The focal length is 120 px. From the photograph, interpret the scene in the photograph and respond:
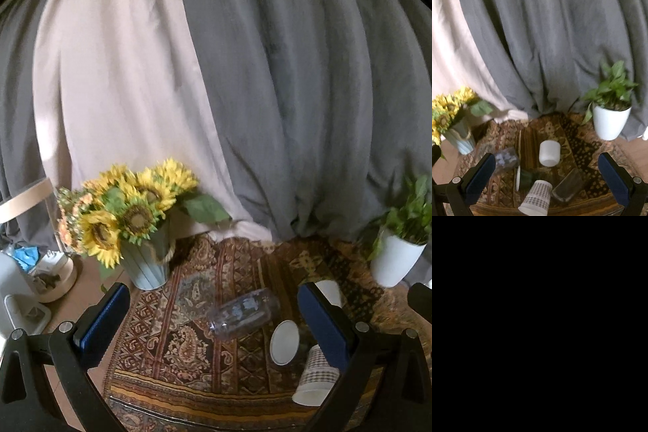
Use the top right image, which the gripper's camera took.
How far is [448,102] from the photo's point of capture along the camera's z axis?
38.3 centimetres

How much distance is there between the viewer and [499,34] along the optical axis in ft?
1.191

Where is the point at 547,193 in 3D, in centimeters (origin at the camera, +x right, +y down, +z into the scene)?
(1.8, 20.9, 25.4)

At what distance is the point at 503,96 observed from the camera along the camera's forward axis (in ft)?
1.863

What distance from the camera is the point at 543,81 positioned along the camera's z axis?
461 mm

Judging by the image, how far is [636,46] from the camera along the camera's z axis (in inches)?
9.63

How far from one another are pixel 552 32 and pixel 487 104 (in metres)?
0.356

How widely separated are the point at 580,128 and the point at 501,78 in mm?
368

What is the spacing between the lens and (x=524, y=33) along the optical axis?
35.1 cm

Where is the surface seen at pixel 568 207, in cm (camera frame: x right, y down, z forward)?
(7.1, 25.7, 24.1)

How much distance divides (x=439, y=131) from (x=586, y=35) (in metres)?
0.571

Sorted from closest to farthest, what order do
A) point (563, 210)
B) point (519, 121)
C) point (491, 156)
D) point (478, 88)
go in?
point (491, 156)
point (563, 210)
point (478, 88)
point (519, 121)

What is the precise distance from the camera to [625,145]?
14.55 inches

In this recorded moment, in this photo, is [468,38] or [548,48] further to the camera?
[468,38]

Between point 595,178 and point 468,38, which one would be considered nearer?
point 595,178

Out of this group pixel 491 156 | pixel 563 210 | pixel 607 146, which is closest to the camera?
pixel 491 156

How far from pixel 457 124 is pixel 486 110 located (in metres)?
0.132

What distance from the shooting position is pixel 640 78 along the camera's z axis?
28.0 cm

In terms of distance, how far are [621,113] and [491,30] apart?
47.1 cm

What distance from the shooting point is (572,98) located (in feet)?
1.461

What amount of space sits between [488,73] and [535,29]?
276mm

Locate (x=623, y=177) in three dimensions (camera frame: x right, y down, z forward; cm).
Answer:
(5.6, 4.6, 6.0)

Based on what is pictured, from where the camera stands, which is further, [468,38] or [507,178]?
[468,38]
